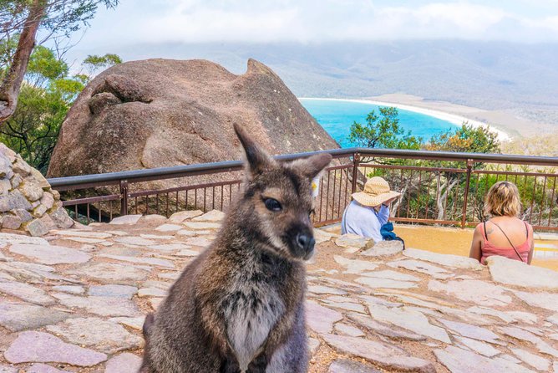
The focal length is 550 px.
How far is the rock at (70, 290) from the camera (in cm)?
443.0
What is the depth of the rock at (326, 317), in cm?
446.5
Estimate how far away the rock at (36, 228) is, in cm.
668.4
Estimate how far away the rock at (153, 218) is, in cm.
834.4
